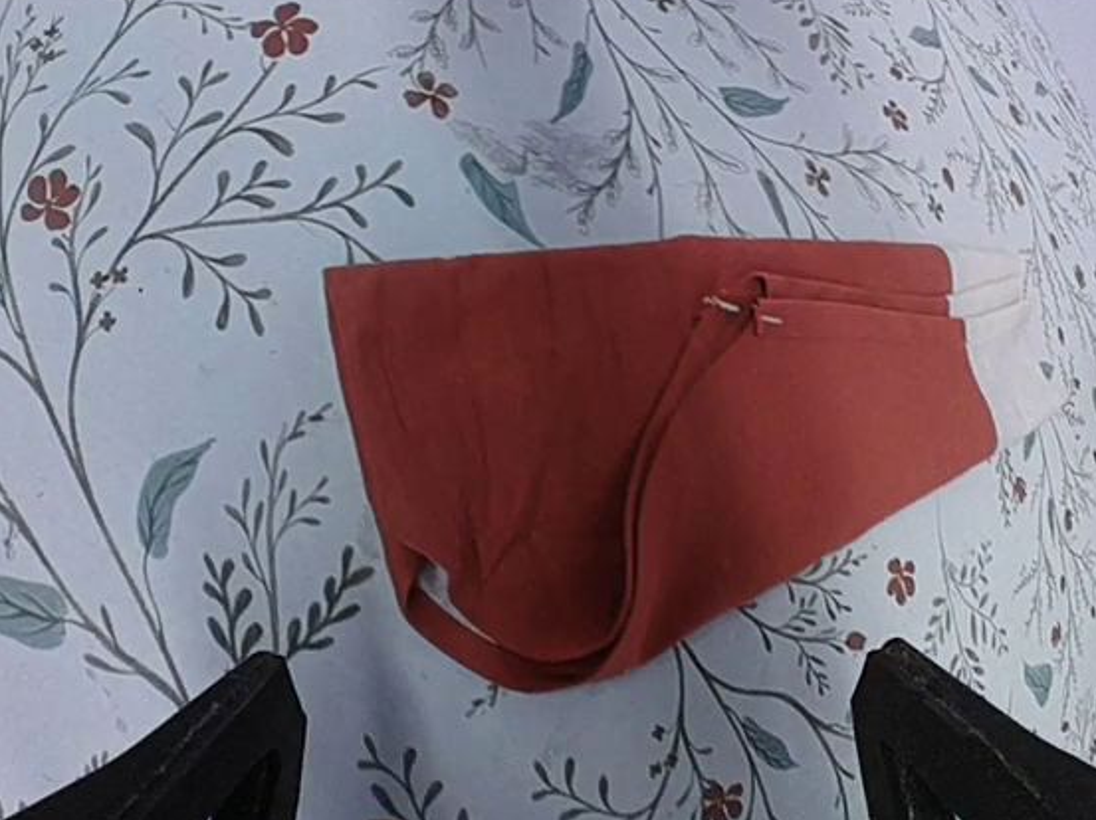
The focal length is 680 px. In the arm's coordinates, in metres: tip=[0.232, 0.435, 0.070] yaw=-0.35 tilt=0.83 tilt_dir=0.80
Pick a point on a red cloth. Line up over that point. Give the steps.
Red cloth: at (617, 452)
Going straight down, the gripper lands at: (483, 648)
Error right in the picture ~ 0.033 m
Error up in the picture ~ 0.046 m
Picture right, in the arm's axes = (cos(yaw), sin(yaw)) = (cos(-0.35), sin(-0.35)) = (0.939, -0.343)
Picture up, in the arm's axes = (-sin(yaw), cos(yaw)) = (0.343, 0.939)
Move = error right * picture right + error up * picture up = 0.033 * (0.939, -0.343) + 0.046 * (0.343, 0.939) = (0.047, 0.032) m
New position = tip + move = (0.232, 0.435) + (0.047, 0.032) = (0.279, 0.467) m
Distance to move = sqrt(0.047**2 + 0.032**2) = 0.057 m
Lined up before moving (within 0.02 m)? 0.057 >= 0.02, so no
